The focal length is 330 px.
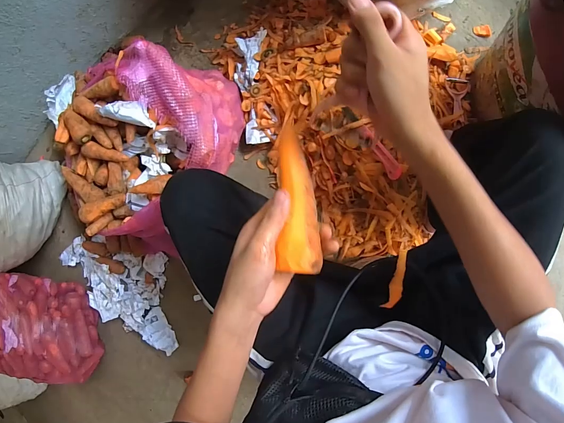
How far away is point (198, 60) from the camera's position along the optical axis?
85.1cm

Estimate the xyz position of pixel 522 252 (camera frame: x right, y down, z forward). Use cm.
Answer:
(20.8, 3.2, 22.5)

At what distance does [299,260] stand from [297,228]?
29mm

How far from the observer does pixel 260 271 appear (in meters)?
0.285

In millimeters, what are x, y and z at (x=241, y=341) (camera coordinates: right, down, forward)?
(-40, 130, 307)

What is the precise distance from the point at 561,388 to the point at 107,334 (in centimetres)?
124.7

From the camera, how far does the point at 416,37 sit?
0.715 ft

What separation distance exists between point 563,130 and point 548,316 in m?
0.213

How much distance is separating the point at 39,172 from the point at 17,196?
145 mm

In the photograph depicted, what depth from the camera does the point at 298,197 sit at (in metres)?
0.303

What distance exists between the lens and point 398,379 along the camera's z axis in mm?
316

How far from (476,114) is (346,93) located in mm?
590

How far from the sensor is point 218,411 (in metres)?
0.313

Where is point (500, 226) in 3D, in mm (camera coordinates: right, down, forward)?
(184, 10, 231)

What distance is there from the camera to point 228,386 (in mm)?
314

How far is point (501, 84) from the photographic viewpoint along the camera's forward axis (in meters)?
0.468

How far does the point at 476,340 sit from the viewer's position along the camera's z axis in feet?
1.056

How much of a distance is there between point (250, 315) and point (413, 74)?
254 millimetres
